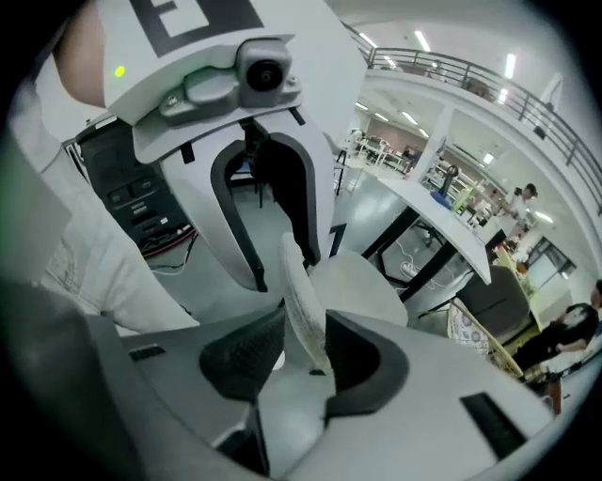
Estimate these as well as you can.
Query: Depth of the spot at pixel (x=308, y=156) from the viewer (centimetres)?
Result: 10.2cm
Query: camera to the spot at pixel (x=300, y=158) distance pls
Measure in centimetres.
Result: 10.0cm
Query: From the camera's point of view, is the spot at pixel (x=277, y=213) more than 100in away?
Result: No
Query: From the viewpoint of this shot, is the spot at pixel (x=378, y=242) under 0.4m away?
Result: No
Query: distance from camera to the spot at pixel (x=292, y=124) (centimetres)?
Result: 9.5cm
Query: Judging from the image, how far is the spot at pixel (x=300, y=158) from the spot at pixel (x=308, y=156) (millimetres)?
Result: 7mm
